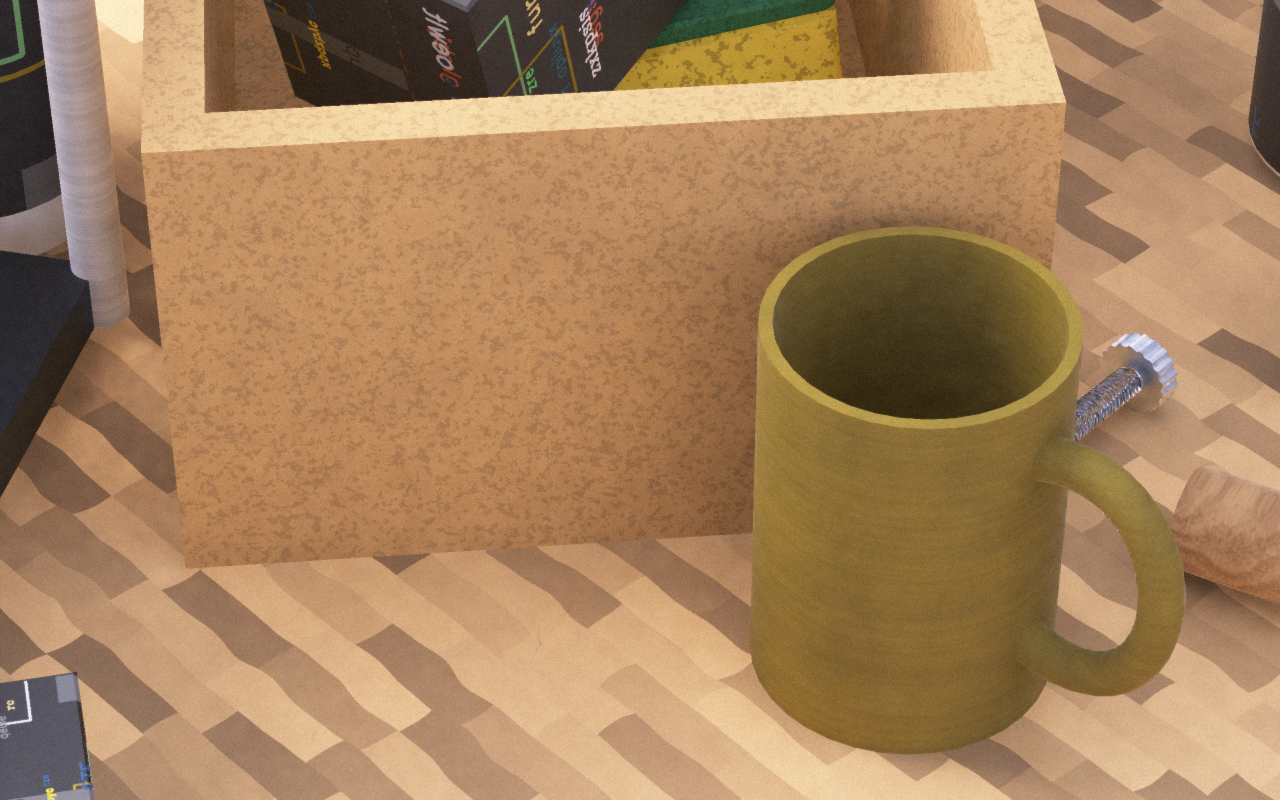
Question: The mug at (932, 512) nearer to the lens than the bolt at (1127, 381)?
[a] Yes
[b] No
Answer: [a]

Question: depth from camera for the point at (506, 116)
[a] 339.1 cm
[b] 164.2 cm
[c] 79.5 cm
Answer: [c]

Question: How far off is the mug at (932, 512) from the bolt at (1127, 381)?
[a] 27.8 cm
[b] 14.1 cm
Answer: [b]

